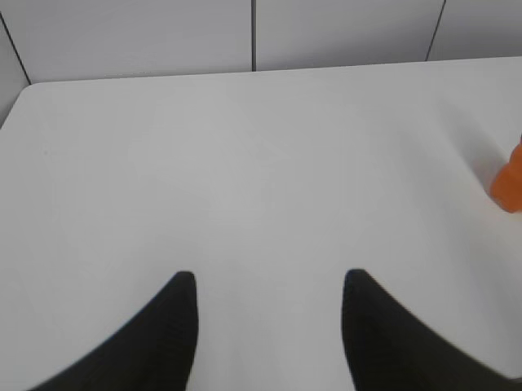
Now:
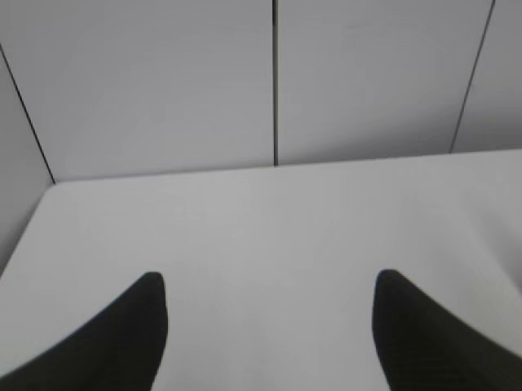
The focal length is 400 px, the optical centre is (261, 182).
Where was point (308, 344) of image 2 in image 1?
[280, 217]
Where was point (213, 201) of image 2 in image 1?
[191, 101]
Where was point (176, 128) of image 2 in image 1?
[152, 27]
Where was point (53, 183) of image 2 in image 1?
[28, 84]
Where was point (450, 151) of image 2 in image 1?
[426, 58]
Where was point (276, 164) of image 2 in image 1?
[254, 69]
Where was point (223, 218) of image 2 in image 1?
[201, 116]
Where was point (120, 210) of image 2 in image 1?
[98, 108]
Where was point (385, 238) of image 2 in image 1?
[356, 133]
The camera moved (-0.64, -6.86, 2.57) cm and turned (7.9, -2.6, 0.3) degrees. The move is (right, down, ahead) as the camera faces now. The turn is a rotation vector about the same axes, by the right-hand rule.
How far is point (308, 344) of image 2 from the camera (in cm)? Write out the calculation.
Match in image 1: (280, 217)
Lens distortion: small
Without the rotation = (280, 217) rotated by (-7.9, 2.6, -0.3) degrees = (299, 274)
Parallax in y = 274 - 344 = -70 px
Pixels from centre = 274 - 182 = 92 px
Depth = (focal length * move down - pixels from centre * move ahead) / parallax = (400 * (-6.86) - 92 * 2.57) / (-70) = (-2744 - 236.44) / (-70) = -2980.44 / (-70) = 42.6 cm
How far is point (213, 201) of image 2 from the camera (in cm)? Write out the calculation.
Match in image 1: (191, 101)
Lens distortion: small
Without the rotation = (191, 101) rotated by (-7.9, 2.6, -0.3) degrees = (210, 158)
Parallax in y = 158 - 201 = -43 px
Pixels from centre = 158 - 182 = -24 px
Depth = (focal length * move down - pixels from centre * move ahead) / parallax = (400 * (-6.86) - (-24) * 2.57) / (-43) = (-2744 - (-61.68)) / (-43) = -2682.32 / (-43) = 62.4 cm
